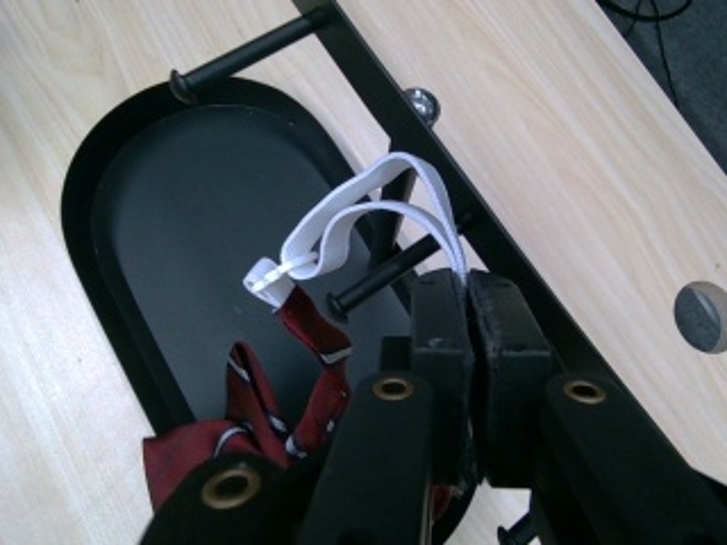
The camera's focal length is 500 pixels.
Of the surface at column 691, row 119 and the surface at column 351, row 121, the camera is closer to the surface at column 351, row 121.
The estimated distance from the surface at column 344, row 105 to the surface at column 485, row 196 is 113 mm.
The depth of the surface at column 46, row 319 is 293 mm.
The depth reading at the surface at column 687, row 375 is 300 mm.
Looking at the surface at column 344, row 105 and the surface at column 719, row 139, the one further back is the surface at column 719, row 139.
